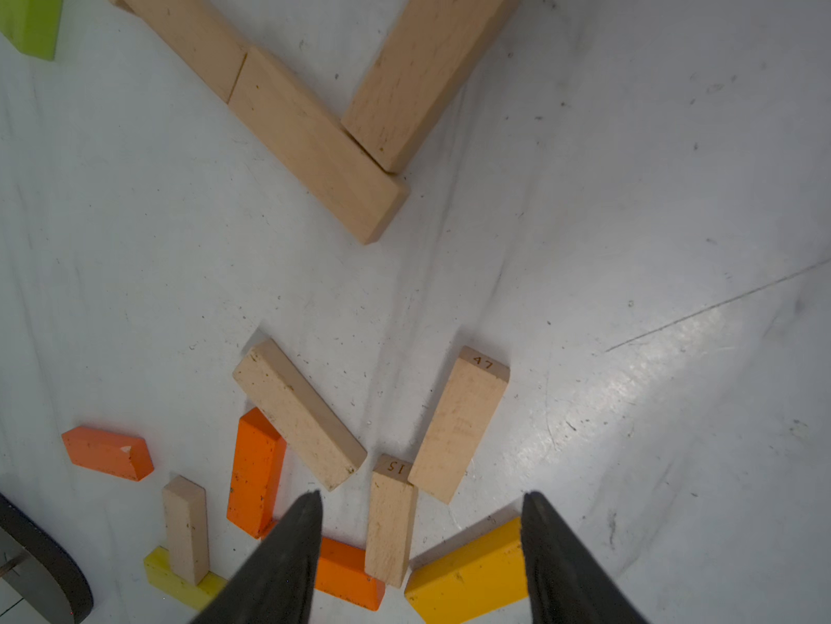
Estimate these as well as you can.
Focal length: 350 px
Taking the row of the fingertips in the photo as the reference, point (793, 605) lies below it.
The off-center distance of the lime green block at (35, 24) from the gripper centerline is 8.5 in to the left.
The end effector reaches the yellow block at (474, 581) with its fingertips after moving 1.1 in to the right, 4.5 in down and 1.7 in forward.
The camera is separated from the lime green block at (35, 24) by 7.6 in.
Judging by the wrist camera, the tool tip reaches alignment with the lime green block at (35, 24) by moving up.
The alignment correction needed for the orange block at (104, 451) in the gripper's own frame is 10.4 in to the left and 5.4 in down.
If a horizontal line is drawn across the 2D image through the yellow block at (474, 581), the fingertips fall above it.
